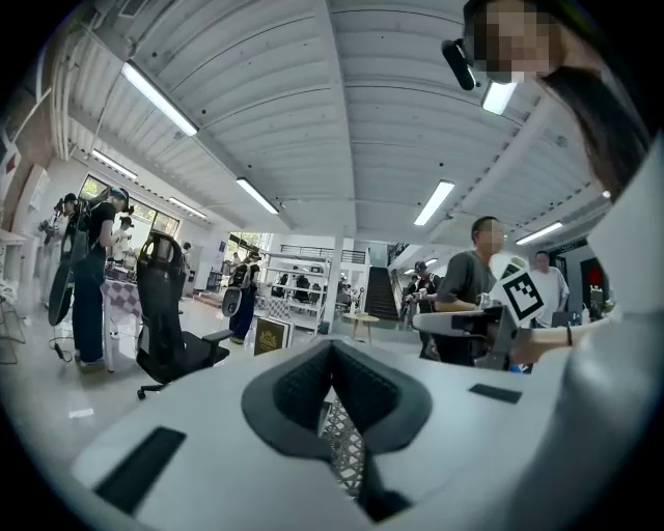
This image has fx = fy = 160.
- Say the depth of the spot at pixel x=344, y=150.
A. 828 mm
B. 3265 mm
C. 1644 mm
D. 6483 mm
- C. 1644 mm
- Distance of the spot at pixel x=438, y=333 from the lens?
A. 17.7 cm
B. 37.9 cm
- A. 17.7 cm
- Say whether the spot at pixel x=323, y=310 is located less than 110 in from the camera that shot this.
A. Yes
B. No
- B. No
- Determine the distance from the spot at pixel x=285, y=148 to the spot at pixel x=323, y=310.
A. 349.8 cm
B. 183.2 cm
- A. 349.8 cm
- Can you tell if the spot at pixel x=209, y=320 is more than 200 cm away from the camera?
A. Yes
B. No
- A. Yes
